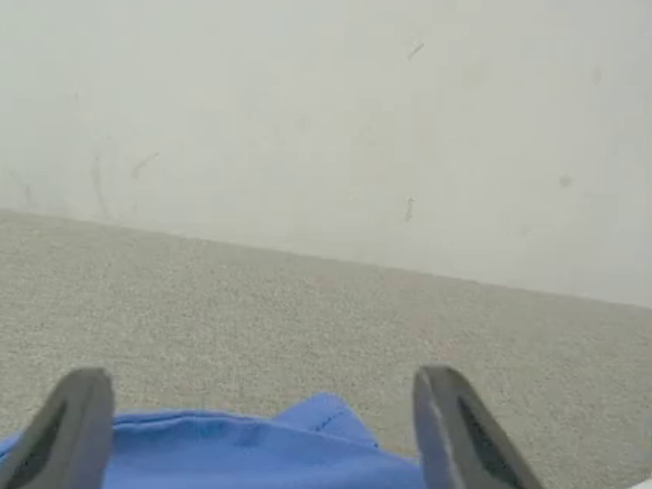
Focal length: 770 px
is the spot at (199, 327) further away than 860 mm from cam
Answer yes or no. no
is the spot at (432, 283) further away than 230 mm from cam
Answer yes or no. yes
is the spot at (338, 474) further away than 300 mm from cam
Answer yes or no. no
is the spot at (618, 117) further away than 400 mm from cam
Answer yes or no. yes
is the spot at (615, 431) further away than 200 mm from cam
Answer yes or no. yes
is the spot at (214, 328) further away than 200 mm from cam
Answer yes or no. yes
Give me the depth of the spot at (25, 164). Answer in mm. Digits only. 633
